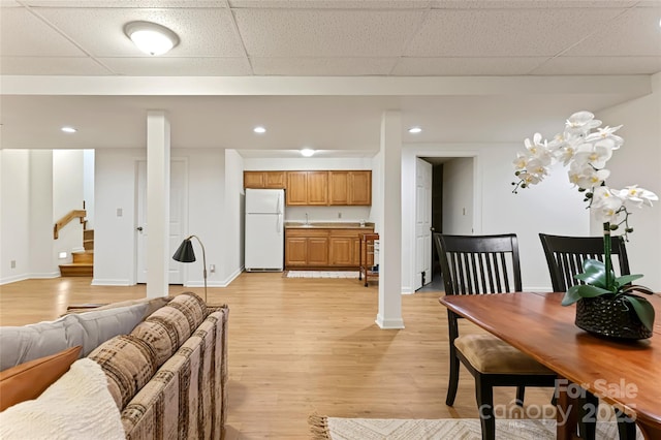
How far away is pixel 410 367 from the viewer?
7.36 ft

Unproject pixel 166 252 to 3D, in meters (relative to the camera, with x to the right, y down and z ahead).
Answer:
(-1.59, 0.32, 2.92)

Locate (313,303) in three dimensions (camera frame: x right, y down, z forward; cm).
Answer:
(-22, 106, 384)

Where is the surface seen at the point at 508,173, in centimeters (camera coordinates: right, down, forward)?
(254, -67, 429)

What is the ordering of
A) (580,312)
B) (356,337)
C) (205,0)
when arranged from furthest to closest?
(356,337)
(205,0)
(580,312)

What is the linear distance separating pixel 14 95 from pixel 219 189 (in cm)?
241

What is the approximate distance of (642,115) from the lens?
2656 millimetres

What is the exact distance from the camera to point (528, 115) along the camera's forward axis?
10.4 ft

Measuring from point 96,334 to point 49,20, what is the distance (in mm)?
2065

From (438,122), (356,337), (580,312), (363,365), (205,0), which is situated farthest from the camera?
(438,122)

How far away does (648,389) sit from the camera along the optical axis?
698mm

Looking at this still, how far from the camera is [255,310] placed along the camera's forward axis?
353 cm

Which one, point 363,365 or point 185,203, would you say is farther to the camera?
point 185,203

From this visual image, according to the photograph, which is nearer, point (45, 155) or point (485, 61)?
point (485, 61)

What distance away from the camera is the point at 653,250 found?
8.39 ft

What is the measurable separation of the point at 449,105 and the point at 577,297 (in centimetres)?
233

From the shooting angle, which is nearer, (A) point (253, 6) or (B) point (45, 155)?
(A) point (253, 6)

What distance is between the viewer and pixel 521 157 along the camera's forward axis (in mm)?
1158

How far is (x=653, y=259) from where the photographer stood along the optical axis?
8.39 ft

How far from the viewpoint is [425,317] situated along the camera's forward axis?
333cm

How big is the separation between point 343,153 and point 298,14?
13.1 ft

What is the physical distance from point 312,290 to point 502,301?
3.29 metres

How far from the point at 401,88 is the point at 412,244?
2.40 meters
